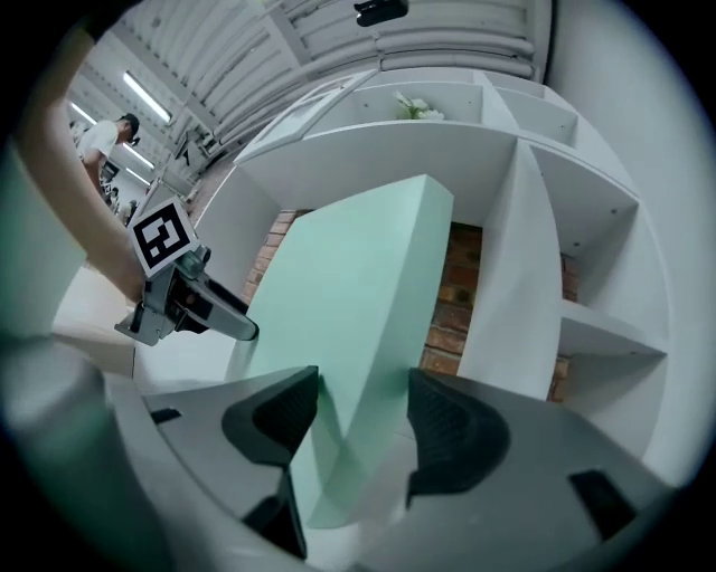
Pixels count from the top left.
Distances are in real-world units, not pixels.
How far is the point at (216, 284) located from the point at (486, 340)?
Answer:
about 40.2 centimetres
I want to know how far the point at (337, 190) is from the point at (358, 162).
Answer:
about 12.4 centimetres
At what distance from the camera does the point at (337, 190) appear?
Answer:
about 42.3 centimetres
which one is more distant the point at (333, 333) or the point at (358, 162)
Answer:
the point at (358, 162)
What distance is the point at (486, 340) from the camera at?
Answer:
about 20.5 centimetres
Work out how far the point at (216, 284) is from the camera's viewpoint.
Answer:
about 20.6 centimetres
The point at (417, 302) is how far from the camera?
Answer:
about 10.1 centimetres
